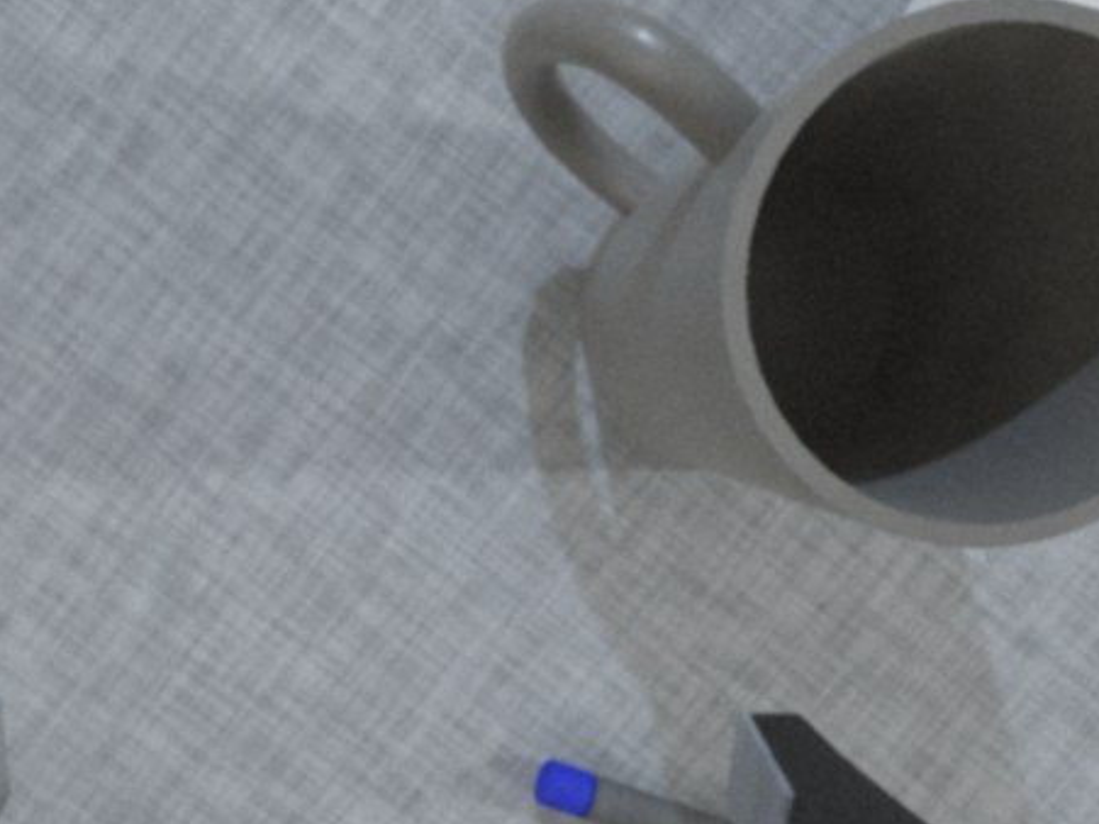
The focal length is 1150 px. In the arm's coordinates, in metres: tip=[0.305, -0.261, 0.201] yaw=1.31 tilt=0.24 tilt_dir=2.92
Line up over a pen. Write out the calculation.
Pen: pixel (642, 815)
Spot straight below the gripper: (376, 594)
Error right in the picture ≈ 0.058 m
Error up in the picture ≈ -0.044 m
Picture right, in the arm's axes = (cos(yaw), sin(yaw)) = (cos(1.31), sin(1.31)) = (0.258, 0.966)
Picture up, in the arm's axes = (-sin(yaw), cos(yaw)) = (-0.966, 0.258)
Move = error right × picture right + error up × picture up = 0.058 × (0.258, 0.966) + (-0.044) × (-0.966, 0.258) = (0.057, 0.045) m
Goal = tip + move = (0.305, -0.261) + (0.057, 0.045) = (0.362, -0.216) m
Distance to move = √(0.057² + 0.045²) = 0.073 m
Lined up before the move (within 0.02 m)? 0.073 ≥ 0.02, so no
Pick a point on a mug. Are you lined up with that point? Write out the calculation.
Mug: pixel (915, 259)
Spot straight below the gripper: (376, 594)
Error right in the picture ≈ 0.105 m
Error up in the picture ≈ 0.073 m
Picture right, in the arm's axes = (cos(yaw), sin(yaw)) = (cos(1.31), sin(1.31)) = (0.258, 0.966)
Picture up, in the arm's axes = (-sin(yaw), cos(yaw)) = (-0.966, 0.258)
Move = error right × picture right + error up × picture up = 0.105 × (0.258, 0.966) + 0.073 × (-0.966, 0.258) = (-0.043, 0.120) m
Goal = tip + move = (0.305, -0.261) + (-0.043, 0.120) = (0.262, -0.141) m
Distance to move = √((-0.043)² + 0.120²) = 0.127 m
Lined up (within 0.02 m)? 0.127 ≥ 0.02, so no
